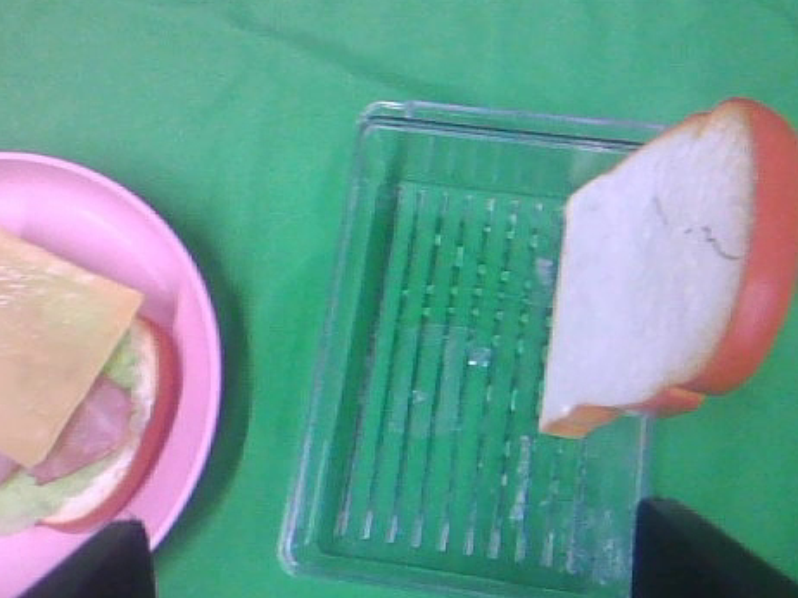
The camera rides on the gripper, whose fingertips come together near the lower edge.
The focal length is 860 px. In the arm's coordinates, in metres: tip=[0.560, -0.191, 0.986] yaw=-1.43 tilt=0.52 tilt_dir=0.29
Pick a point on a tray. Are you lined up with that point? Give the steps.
Tray: pixel (432, 488)
Going straight down, the gripper lands at: (415, 507)
Error right in the picture ≈ 0.007 m
Error up in the picture ≈ 0.008 m
Picture right, in the arm's axes = (cos(yaw), sin(yaw)) = (cos(-1.43), sin(-1.43)) = (0.140, -0.990)
Picture up, in the arm's axes = (-sin(yaw), cos(yaw)) = (0.990, 0.140)
Move = error right × picture right + error up × picture up = 0.007 × (0.140, -0.990) + 0.008 × (0.990, 0.140) = (0.009, -0.006) m
Goal = tip + move = (0.560, -0.191) + (0.009, -0.006) = (0.569, -0.197) m
Length of the move = √(0.009² + (-0.006)²) = 0.011 m
Lined up (within 0.02 m)? 0.011 < 0.02, so yes
